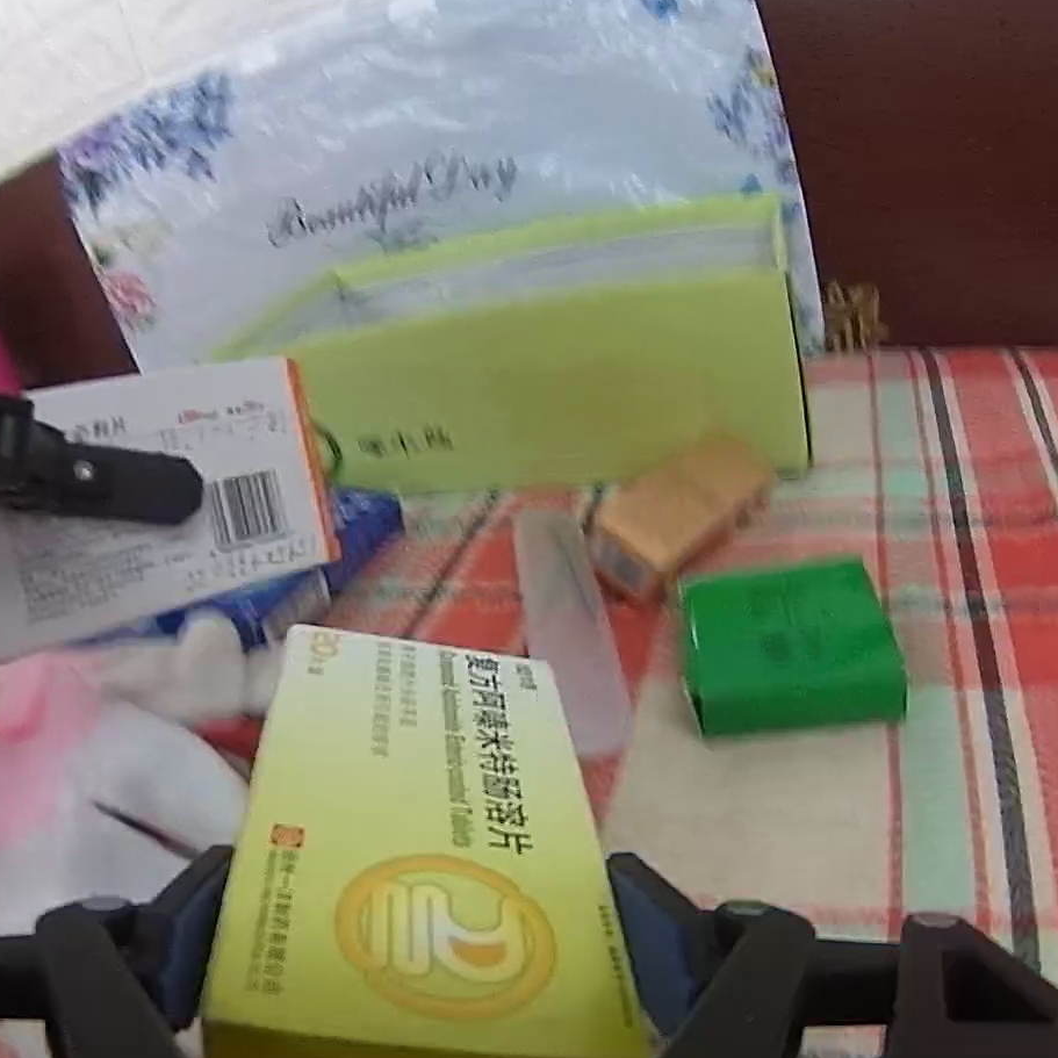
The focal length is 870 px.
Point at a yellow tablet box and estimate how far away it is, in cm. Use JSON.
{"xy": [419, 931], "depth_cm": 11.0}
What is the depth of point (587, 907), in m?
0.118
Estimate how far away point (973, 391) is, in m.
0.339
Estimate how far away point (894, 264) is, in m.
0.386
